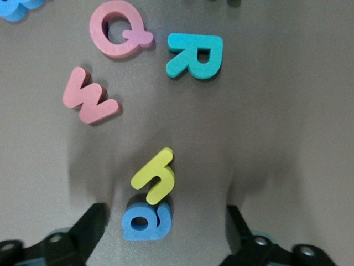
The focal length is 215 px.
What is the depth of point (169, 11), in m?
0.135
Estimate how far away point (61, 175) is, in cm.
14.6
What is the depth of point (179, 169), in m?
0.146
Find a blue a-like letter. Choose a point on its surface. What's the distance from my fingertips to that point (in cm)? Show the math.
Where the fingertips would meet: at (165, 216), depth ≈ 16.4 cm
Blue a-like letter: at (147, 220), depth ≈ 14.8 cm
Forward = object depth − fingertip depth = 14.8 − 16.4 = -1.6 cm
Right of the fingertips ≈ -1.1 cm
Down from the fingertips ≈ -0.3 cm
Distance = √(forward² + right² + down²) = √((-1.6)² + (-1.1)² + (-0.3)²) = 2.0 cm
